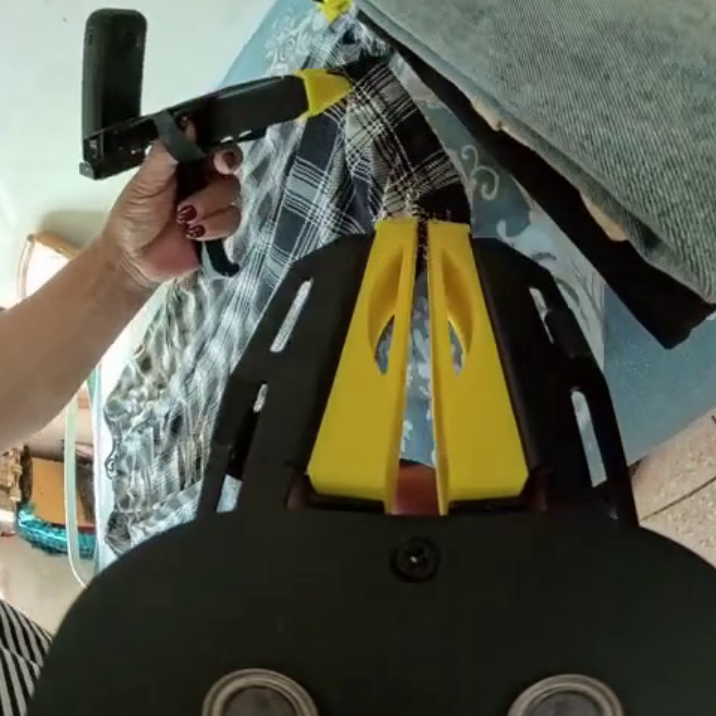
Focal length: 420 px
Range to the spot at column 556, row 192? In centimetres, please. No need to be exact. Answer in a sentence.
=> The distance between the lens and the spot at column 556, row 192 is 15cm.
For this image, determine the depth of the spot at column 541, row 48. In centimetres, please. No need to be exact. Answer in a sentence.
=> From where the picture was taken, the spot at column 541, row 48 is about 9cm away.
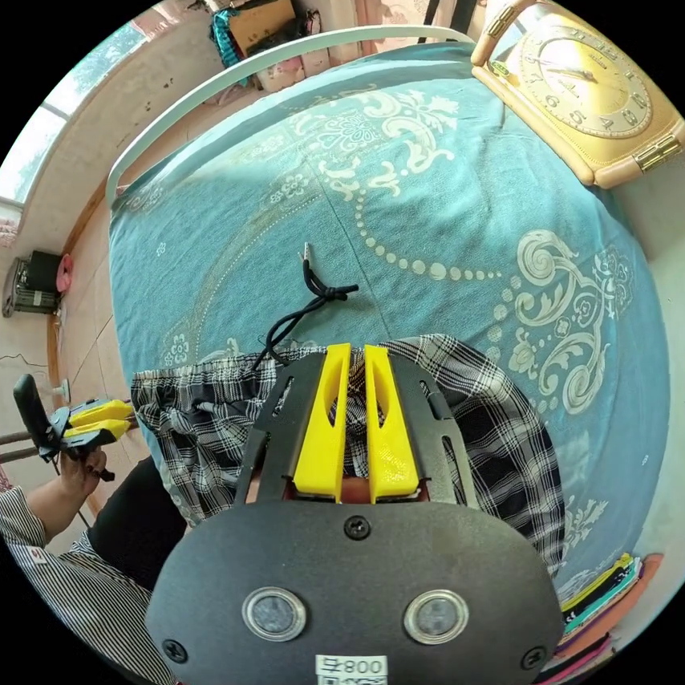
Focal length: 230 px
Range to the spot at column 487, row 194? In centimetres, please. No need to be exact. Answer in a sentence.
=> The distance between the lens and the spot at column 487, row 194 is 20cm.
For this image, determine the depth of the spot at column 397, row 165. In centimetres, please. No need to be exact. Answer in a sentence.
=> From where the picture was taken, the spot at column 397, row 165 is about 22cm away.
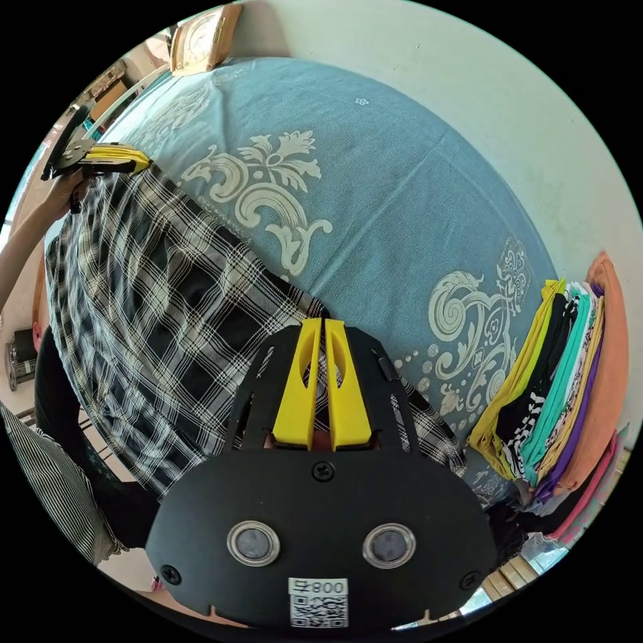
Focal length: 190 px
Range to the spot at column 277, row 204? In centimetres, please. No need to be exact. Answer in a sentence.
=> The distance between the lens and the spot at column 277, row 204 is 19cm.
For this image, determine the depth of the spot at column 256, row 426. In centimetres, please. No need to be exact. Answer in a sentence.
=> From where the picture was taken, the spot at column 256, row 426 is about 6cm away.
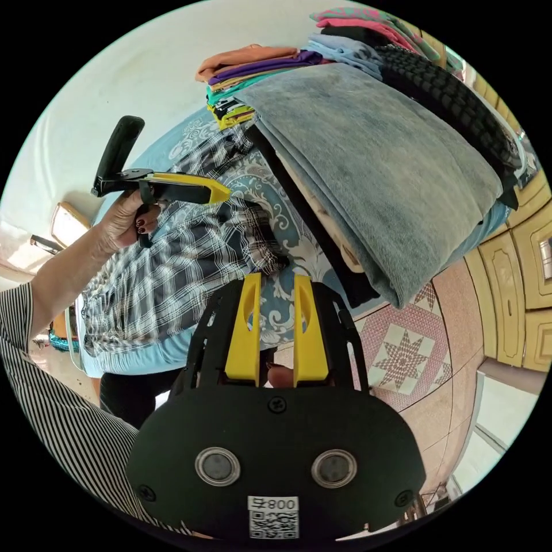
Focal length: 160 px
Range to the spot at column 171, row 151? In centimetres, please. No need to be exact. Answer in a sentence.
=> The distance between the lens and the spot at column 171, row 151 is 42cm.
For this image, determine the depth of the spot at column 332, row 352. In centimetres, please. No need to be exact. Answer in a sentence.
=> From where the picture was taken, the spot at column 332, row 352 is about 7cm away.
